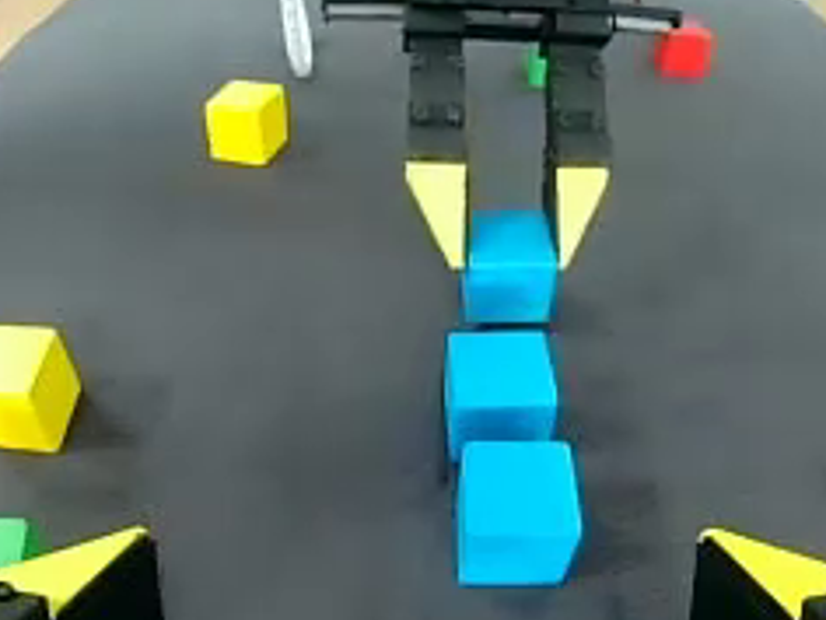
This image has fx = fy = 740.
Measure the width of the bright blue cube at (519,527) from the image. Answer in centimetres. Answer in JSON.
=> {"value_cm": 3.0}
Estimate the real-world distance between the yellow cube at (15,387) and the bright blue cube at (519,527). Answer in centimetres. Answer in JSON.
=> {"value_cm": 15.6}
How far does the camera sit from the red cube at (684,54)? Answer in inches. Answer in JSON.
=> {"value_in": 17.8}
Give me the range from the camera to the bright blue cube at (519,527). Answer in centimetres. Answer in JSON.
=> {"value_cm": 18.0}
